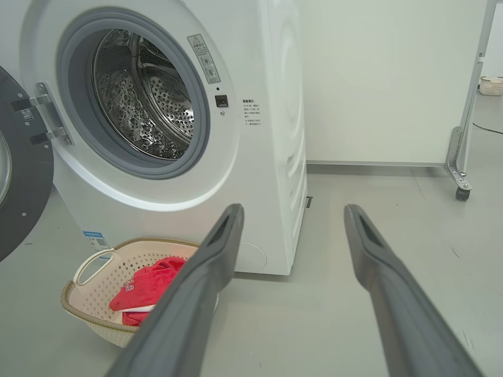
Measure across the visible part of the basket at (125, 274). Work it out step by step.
Actual size ≈ 23.7 cm
Endpoints: (88, 325), (152, 238)
Size in pixels = √((152 − 88)² + (325 − 238)²) = 108 px
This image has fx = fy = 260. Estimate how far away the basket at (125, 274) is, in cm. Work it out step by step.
Depth = focal length × actual size ÷ size in pixels = 260 × 23.7 ÷ 108 = 57.1 cm
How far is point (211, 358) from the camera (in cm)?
53.1
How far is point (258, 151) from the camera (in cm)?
49.8
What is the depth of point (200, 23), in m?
0.416
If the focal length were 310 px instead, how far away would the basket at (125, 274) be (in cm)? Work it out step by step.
Depth = focal length × actual size ÷ size in pixels = 310 × 23.7 ÷ 108 = 68.0 cm
